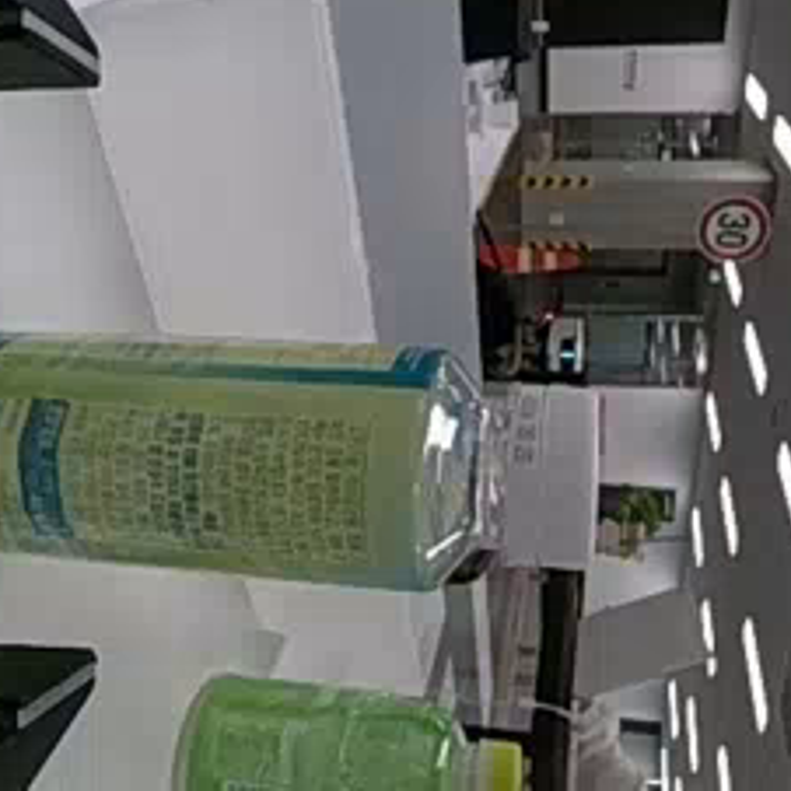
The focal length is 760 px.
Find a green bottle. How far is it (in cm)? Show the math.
Location: (278, 736)
Edge pixels: (183, 733), (460, 733)
Apparent span = 460 − 183 = 277 px
Actual span ≈ 12.3 cm
Distance = focal length × actual span / apparent span = 760 × 12.3 / 277 = 33.7 cm
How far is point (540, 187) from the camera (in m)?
7.552
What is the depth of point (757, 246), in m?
4.873
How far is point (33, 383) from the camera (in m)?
0.173
